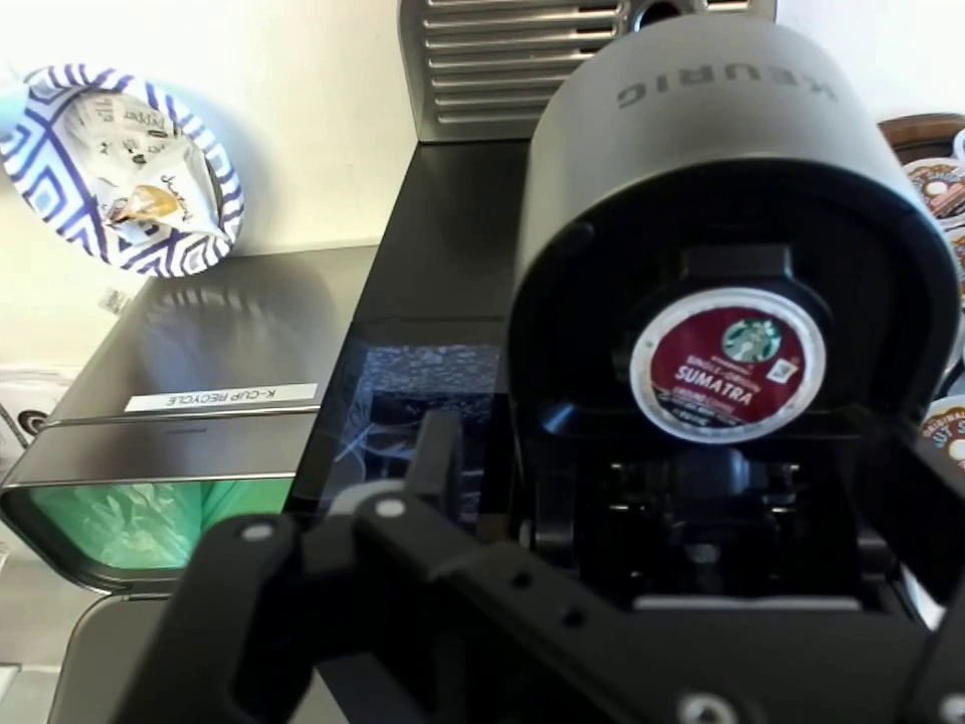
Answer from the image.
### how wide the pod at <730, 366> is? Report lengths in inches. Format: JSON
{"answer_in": 2.0}

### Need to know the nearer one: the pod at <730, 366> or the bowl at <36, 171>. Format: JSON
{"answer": "pod"}

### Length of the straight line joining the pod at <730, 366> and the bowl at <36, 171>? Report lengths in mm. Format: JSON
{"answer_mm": 490}

